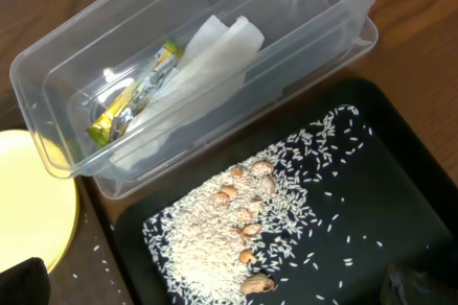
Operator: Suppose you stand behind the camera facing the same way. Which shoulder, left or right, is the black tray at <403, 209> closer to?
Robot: Right.
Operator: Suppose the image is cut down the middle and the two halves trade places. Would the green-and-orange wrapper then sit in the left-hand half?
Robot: No.
